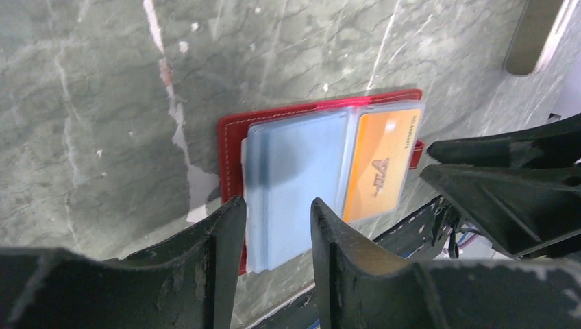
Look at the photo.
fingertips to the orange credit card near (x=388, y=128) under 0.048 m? No.
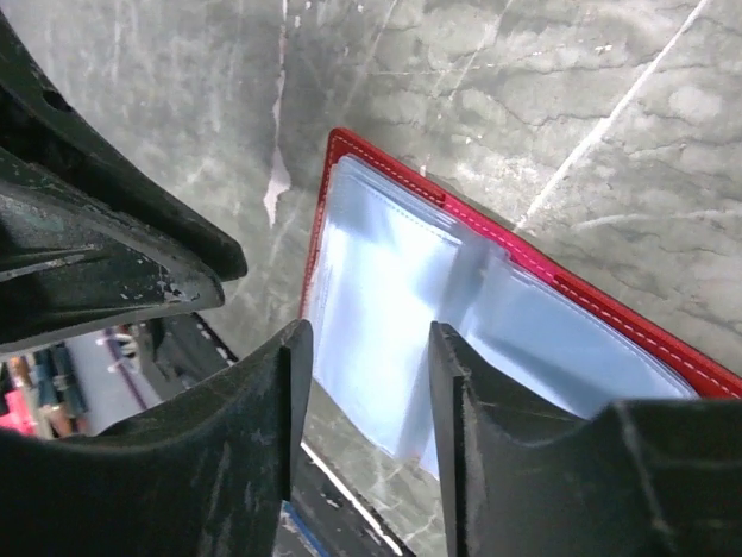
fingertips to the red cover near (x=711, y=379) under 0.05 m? No.
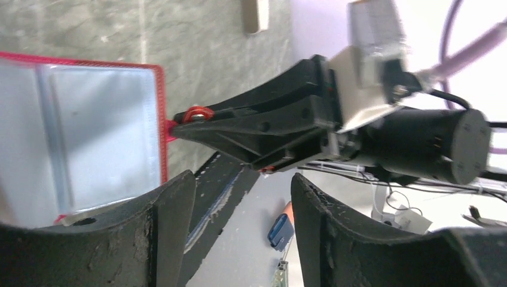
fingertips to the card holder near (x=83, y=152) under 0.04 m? No.
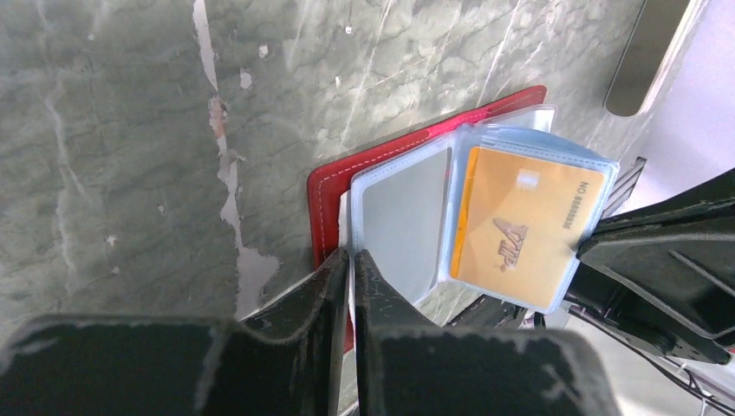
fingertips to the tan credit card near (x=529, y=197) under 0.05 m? No.
